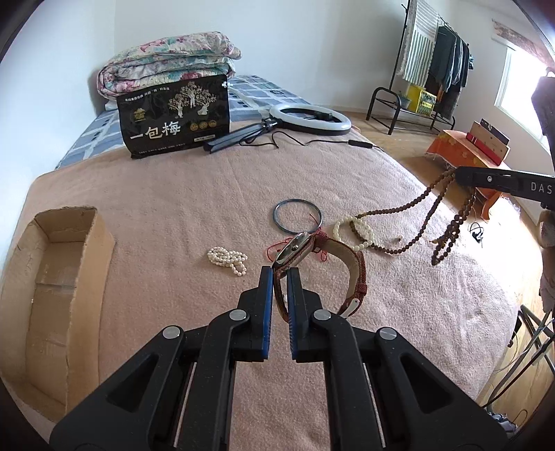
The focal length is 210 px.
- Point (195, 301) — depth?
- ~7.9 inches.
- Please tell me the depth of point (241, 95) as seen from the camera.
- ~31.9 inches.
- How much distance separates the camera from point (410, 244)?
- ~11.3 inches.
- depth of point (279, 341)
- ~7.2 inches.
- Between point (264, 48) and point (452, 300), what's closest to the camera?
- Point (452, 300).
